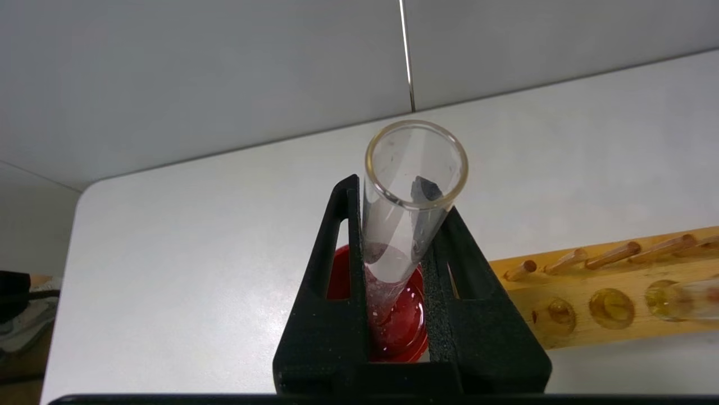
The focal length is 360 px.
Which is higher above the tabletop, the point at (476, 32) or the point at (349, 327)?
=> It's the point at (349, 327).
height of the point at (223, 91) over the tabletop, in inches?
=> Its height is 3.6 inches.
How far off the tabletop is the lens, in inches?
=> The camera is at 12.5 inches.
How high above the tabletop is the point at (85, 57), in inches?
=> Its height is 6.2 inches.
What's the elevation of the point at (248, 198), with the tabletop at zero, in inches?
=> It's 0.0 inches up.
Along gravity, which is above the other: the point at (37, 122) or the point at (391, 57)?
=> It's the point at (37, 122).
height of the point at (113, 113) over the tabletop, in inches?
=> It's 3.8 inches up.
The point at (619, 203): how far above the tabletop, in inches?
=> Its height is 0.0 inches.
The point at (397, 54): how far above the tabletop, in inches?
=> Its height is 3.4 inches.
